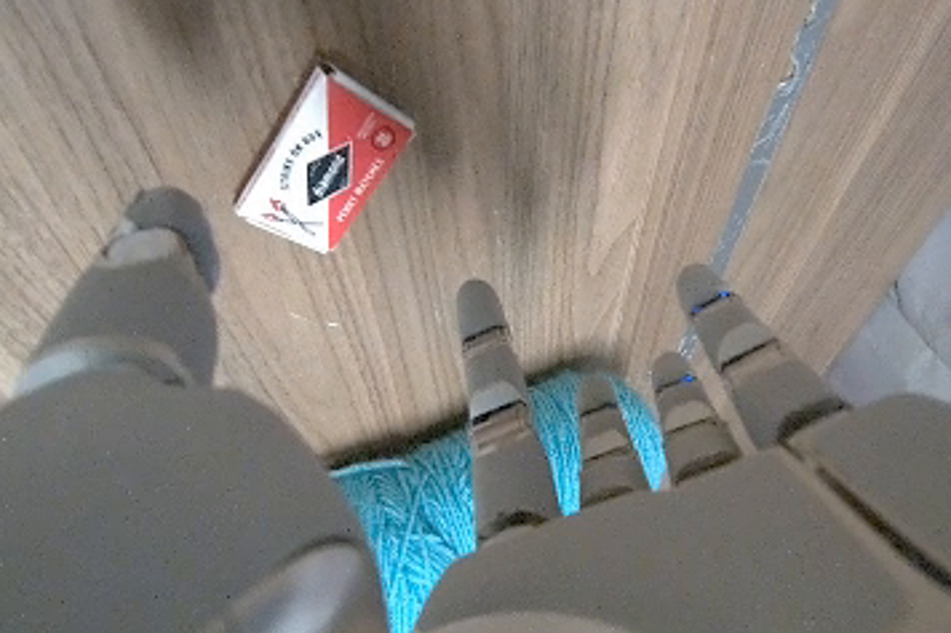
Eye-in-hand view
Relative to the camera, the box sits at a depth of 19 centimeters.
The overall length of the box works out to 5 centimeters.
